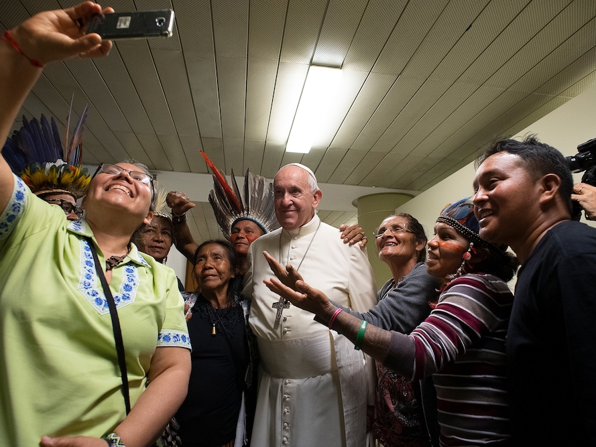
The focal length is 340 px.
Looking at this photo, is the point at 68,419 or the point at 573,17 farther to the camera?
the point at 573,17

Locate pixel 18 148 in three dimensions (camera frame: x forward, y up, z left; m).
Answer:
(1.57, 0.35, 1.29)

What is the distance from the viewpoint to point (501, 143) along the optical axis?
107 cm

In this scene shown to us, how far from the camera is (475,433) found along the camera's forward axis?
929 mm

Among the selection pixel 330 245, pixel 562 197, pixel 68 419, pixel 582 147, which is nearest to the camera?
pixel 68 419

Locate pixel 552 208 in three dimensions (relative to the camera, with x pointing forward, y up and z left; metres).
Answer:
(0.93, 0.04, -0.69)

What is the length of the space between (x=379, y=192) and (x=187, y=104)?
124 inches

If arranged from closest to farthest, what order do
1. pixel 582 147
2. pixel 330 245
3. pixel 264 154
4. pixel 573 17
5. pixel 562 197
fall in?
pixel 562 197, pixel 582 147, pixel 330 245, pixel 573 17, pixel 264 154

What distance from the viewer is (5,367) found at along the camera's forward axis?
697 millimetres

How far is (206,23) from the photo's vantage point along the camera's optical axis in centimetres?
225

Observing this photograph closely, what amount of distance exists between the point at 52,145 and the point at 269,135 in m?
2.27

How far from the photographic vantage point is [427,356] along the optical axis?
35.5 inches

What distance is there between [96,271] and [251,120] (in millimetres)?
2732

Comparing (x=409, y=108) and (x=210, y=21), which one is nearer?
(x=210, y=21)

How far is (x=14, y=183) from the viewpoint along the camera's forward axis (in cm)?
74

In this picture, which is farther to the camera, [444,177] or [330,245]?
[444,177]

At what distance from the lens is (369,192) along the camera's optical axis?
17.1 feet

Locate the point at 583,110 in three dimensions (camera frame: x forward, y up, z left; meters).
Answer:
(2.27, 0.75, -1.89)

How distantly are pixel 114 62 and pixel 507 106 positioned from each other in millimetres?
3355

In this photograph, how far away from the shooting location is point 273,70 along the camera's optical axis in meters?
2.67

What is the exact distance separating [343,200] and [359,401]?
4066 mm

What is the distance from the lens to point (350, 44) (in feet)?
7.93

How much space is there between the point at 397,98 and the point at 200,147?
2177 mm
